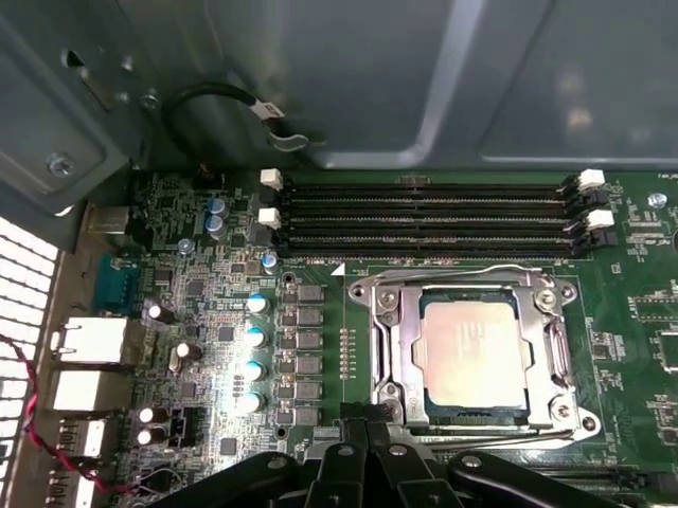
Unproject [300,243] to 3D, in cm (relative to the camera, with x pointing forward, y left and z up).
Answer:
(19.5, 1.8, 0.7)

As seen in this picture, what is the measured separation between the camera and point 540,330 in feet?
0.581

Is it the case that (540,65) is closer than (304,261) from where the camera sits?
Yes

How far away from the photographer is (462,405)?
16.6cm

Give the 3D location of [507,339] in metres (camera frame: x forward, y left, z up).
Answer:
(0.175, -0.071, -0.034)

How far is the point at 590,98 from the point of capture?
6.43 inches

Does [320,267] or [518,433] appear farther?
[320,267]

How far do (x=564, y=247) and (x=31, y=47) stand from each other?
20.8cm

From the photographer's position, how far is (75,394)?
0.151 m

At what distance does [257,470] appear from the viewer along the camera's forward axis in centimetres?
10.0

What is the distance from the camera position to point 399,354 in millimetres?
175

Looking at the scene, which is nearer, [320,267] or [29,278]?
[29,278]

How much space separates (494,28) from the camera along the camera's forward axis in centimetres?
13.3

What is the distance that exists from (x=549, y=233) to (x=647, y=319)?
0.056 meters

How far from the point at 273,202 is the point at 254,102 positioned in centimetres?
4.3

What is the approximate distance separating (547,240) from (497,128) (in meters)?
0.058

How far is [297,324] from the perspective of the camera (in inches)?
7.22
